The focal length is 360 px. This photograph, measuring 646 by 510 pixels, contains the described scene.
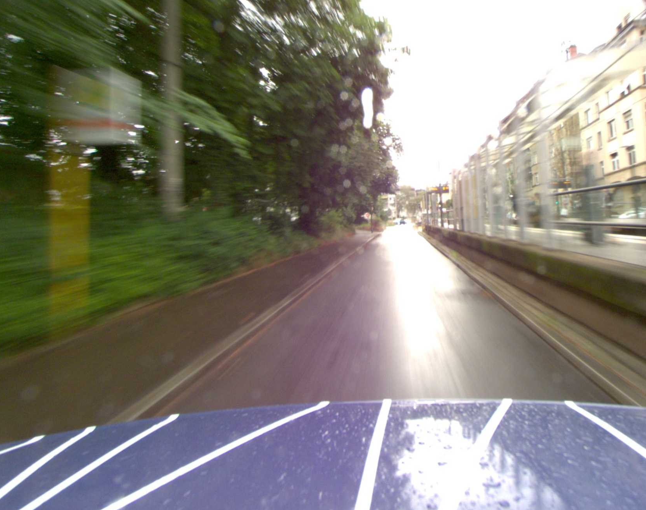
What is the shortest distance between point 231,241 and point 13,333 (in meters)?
4.84

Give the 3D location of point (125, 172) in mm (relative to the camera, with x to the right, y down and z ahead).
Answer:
(-10941, -4812, 22413)

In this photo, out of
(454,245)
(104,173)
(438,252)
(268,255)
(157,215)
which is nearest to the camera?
(157,215)

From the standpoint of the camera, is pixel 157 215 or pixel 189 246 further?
pixel 157 215

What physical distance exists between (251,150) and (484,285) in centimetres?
857

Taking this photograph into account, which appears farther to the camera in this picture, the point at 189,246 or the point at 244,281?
the point at 244,281

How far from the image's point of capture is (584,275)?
373cm

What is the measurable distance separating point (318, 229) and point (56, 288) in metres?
16.6

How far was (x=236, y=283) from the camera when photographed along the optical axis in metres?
9.81

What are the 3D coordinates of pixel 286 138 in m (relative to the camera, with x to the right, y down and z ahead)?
(-1.08, -3.82, 11.74)

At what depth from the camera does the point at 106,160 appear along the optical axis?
21.7 metres

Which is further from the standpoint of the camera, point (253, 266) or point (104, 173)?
point (104, 173)

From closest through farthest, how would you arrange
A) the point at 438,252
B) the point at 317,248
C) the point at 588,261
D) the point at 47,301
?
the point at 588,261, the point at 47,301, the point at 438,252, the point at 317,248

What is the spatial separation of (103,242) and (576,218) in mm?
8180

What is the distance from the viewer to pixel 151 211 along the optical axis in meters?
9.19

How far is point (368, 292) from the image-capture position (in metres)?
8.34

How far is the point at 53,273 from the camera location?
5.32m

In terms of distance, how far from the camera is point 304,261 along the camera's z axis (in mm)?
13702

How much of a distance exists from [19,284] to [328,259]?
9.57 m

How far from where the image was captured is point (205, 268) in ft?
28.5

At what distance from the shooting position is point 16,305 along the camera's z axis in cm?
502

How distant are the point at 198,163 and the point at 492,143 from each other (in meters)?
9.38

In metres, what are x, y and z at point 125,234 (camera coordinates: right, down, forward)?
(-4.06, -0.49, 8.48)
